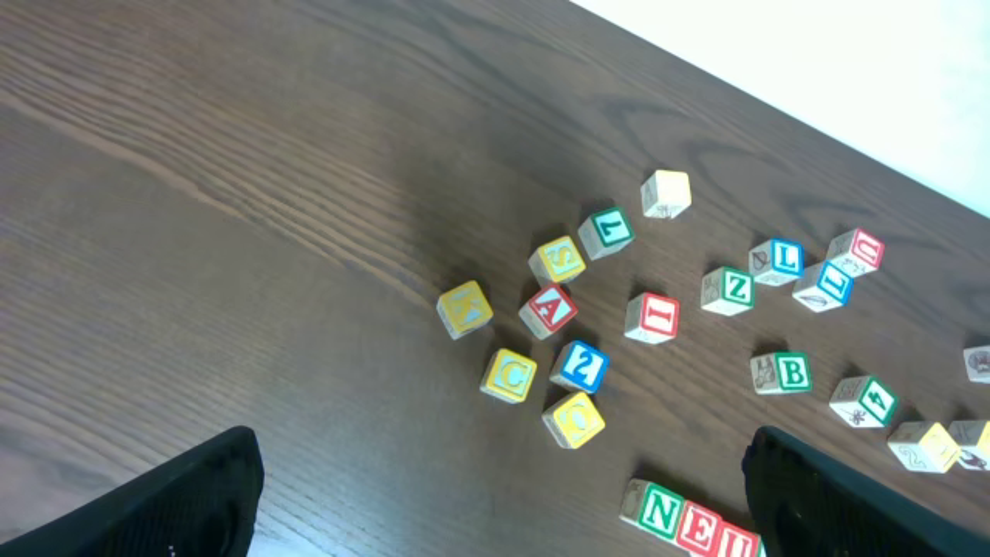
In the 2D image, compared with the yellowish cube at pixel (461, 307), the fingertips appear lower.
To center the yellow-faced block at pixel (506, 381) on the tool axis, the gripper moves 0.6 cm right and 14.8 cm down.
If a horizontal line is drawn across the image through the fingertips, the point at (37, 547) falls below it.
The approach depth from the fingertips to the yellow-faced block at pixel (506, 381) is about 21.5 cm.
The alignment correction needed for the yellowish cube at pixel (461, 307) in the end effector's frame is 2.6 cm left and 10.6 cm down.
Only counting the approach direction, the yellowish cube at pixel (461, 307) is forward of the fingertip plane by 24.6 cm.
